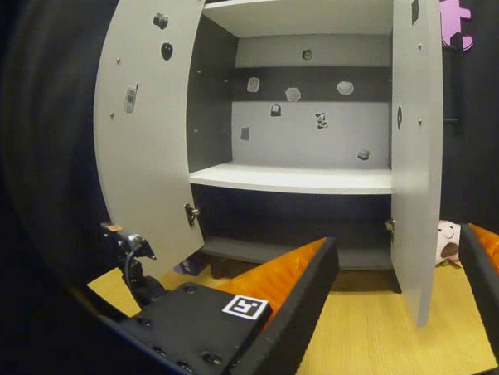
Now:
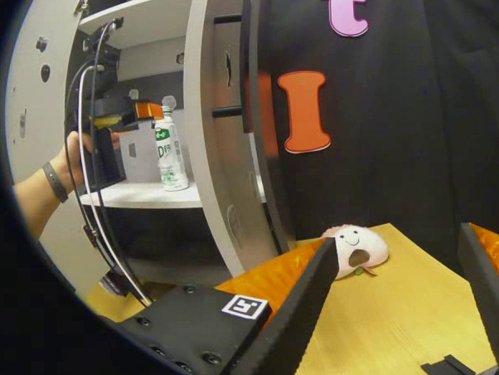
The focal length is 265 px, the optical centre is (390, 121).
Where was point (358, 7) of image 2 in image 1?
[464, 24]
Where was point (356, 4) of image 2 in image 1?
[462, 20]
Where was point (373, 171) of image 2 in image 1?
[467, 176]
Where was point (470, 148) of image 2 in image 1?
out of view
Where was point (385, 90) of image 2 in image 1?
[486, 103]
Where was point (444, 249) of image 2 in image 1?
out of view
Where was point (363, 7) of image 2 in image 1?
[468, 24]
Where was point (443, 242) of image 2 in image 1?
out of view
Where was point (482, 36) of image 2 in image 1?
out of view
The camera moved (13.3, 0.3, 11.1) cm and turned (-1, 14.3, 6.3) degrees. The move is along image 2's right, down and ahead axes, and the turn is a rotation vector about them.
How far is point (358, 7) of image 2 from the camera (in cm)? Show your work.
Match in image 1: (464, 24)
Lens distortion: too large to triangulate
Depth by eye ≈ 97.7 cm
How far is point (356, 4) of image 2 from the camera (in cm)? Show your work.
Match in image 1: (462, 20)
Lens distortion: too large to triangulate
Depth by eye ≈ 97.6 cm
